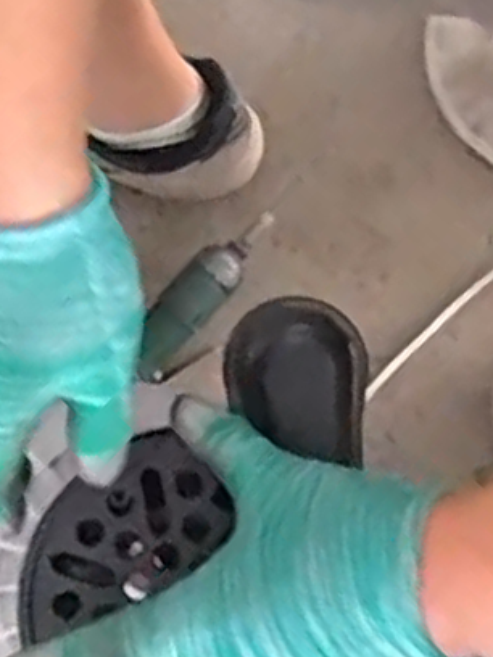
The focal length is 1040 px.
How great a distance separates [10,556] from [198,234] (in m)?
0.310

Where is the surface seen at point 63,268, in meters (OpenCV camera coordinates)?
(-0.066, -0.022, 0.371)

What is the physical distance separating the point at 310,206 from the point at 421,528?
432mm

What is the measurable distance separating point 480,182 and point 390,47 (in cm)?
12.8

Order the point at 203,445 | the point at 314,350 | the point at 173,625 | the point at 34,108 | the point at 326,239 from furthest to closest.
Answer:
the point at 326,239 → the point at 314,350 → the point at 203,445 → the point at 173,625 → the point at 34,108

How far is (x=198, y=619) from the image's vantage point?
40.8 cm

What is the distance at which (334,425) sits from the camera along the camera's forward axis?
0.520 m

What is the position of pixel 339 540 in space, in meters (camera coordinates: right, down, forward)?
(0.035, 0.078, 0.408)

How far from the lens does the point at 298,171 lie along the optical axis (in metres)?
0.789

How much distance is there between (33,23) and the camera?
332mm

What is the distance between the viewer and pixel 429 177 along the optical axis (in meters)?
0.801

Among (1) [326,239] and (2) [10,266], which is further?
(1) [326,239]

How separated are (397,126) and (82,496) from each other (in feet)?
1.413

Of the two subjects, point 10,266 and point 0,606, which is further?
point 0,606

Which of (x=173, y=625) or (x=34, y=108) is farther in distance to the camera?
(x=173, y=625)

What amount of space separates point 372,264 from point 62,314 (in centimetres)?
45.3

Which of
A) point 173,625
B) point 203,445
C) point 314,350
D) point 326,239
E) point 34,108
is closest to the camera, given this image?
point 34,108

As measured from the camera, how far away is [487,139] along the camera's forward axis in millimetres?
786

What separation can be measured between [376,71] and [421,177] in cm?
9.2

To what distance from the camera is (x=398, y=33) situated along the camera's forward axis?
797 millimetres

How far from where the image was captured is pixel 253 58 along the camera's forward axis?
2.679 ft

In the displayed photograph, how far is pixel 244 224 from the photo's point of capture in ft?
2.591

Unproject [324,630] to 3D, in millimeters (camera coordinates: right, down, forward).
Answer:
(29, 110, 403)
